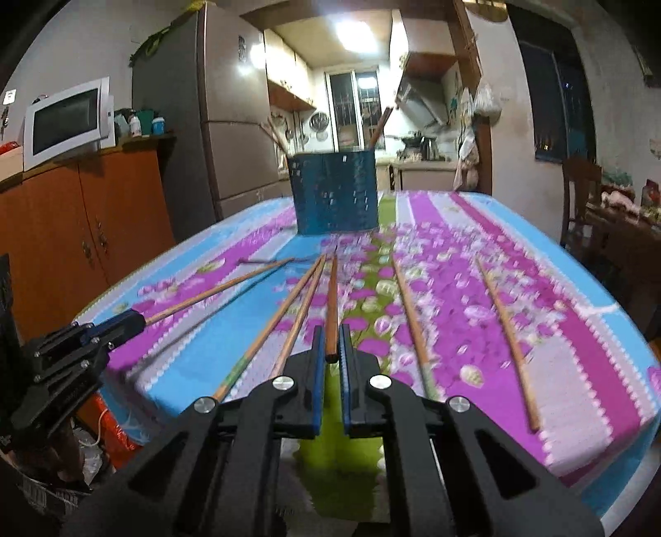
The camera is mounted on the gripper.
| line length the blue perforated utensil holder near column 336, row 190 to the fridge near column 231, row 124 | 91 centimeters |
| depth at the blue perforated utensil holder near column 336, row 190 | 40 centimeters |
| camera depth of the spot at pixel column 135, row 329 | 15 centimeters |
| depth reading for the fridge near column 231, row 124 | 95 centimeters |
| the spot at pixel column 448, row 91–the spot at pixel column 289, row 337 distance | 243 centimeters |
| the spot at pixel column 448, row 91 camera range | 163 centimeters |
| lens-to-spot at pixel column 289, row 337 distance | 20 centimeters |
